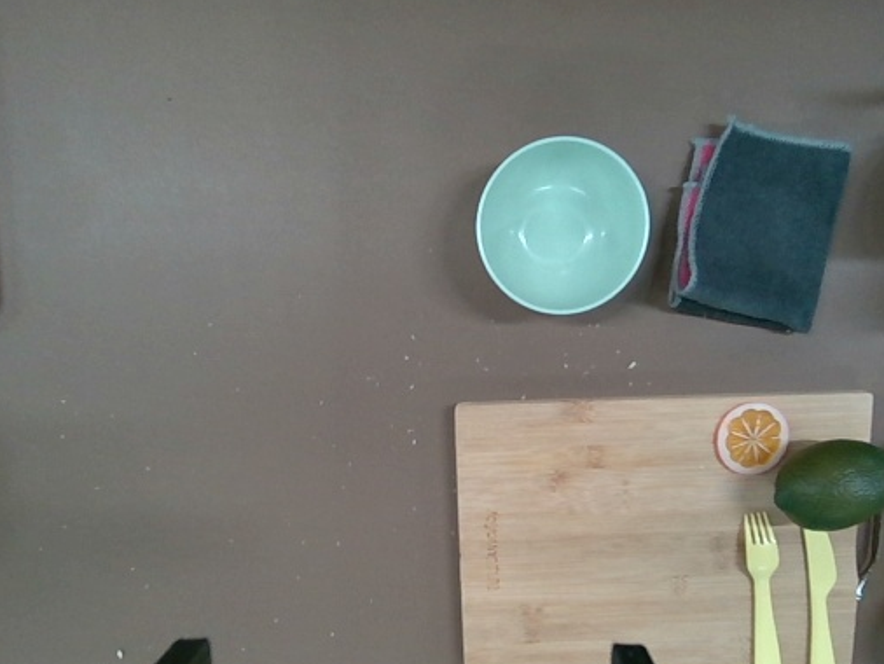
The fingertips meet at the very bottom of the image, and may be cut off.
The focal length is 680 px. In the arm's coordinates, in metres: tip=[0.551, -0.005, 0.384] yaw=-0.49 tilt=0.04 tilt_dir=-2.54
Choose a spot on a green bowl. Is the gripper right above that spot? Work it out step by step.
Green bowl: pixel (565, 222)
Where the gripper would land: (453, 416)
Offset right in the picture ≈ 0.086 m
Offset up in the picture ≈ 0.145 m
Picture right, in the arm's axes = (cos(yaw), sin(yaw)) = (cos(-0.49), sin(-0.49)) = (0.882, -0.471)
Picture up, in the arm's axes = (-sin(yaw), cos(yaw)) = (0.471, 0.882)
Move = offset right × picture right + offset up × picture up = 0.086 × (0.882, -0.471) + 0.145 × (0.471, 0.882) = (0.144, 0.087) m
Goal = tip + move = (0.551, -0.005) + (0.144, 0.087) = (0.695, 0.082) m
Distance to move = √(0.144² + 0.087²) = 0.168 m
Lined up (within 0.02 m)? 0.168 ≥ 0.02, so no
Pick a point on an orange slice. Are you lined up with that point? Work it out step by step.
Orange slice: pixel (750, 441)
Where the gripper would land: (453, 416)
Offset right in the picture ≈ 0.232 m
Offset up in the picture ≈ -0.023 m
Picture right, in the arm's axes = (cos(yaw), sin(yaw)) = (cos(-0.49), sin(-0.49)) = (0.882, -0.471)
Picture up, in the arm's axes = (-sin(yaw), cos(yaw)) = (0.471, 0.882)
Move = offset right × picture right + offset up × picture up = 0.232 × (0.882, -0.471) + (-0.023) × (0.471, 0.882) = (0.194, -0.130) m
Goal = tip + move = (0.551, -0.005) + (0.194, -0.130) = (0.745, -0.135) m
Distance to move = √(0.194² + (-0.130)²) = 0.234 m
Lined up (within 0.02 m)? 0.234 ≥ 0.02, so no
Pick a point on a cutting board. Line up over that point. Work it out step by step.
Cutting board: pixel (600, 505)
Where the gripper would land: (453, 416)
Offset right in the picture ≈ 0.116 m
Offset up in the picture ≈ -0.074 m
Picture right, in the arm's axes = (cos(yaw), sin(yaw)) = (cos(-0.49), sin(-0.49)) = (0.882, -0.471)
Picture up, in the arm's axes = (-sin(yaw), cos(yaw)) = (0.471, 0.882)
Move = offset right × picture right + offset up × picture up = 0.116 × (0.882, -0.471) + (-0.074) × (0.471, 0.882) = (0.067, -0.120) m
Goal = tip + move = (0.551, -0.005) + (0.067, -0.120) = (0.618, -0.125) m
Distance to move = √(0.067² + (-0.120)²) = 0.137 m
Lined up before the move (within 0.02 m)? 0.137 ≥ 0.02, so no
